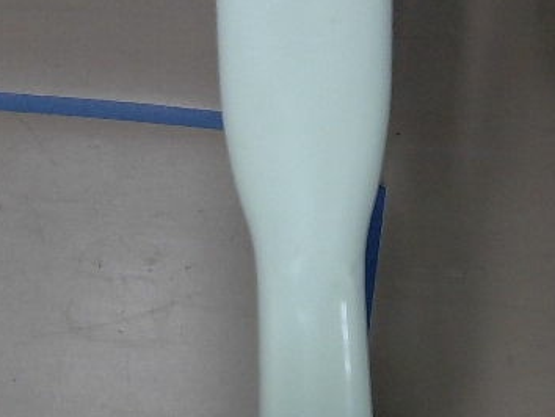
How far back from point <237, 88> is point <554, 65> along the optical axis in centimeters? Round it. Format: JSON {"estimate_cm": 24}
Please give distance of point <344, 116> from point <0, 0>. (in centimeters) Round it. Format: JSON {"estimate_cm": 31}
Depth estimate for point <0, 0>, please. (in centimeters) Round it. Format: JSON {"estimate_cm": 40}
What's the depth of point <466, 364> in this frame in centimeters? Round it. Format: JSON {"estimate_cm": 41}
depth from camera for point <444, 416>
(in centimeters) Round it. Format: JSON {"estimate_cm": 41}
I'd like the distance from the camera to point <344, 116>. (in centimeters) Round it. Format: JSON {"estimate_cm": 16}
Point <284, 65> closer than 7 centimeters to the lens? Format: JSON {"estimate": false}
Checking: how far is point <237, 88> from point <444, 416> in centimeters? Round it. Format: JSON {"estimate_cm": 31}
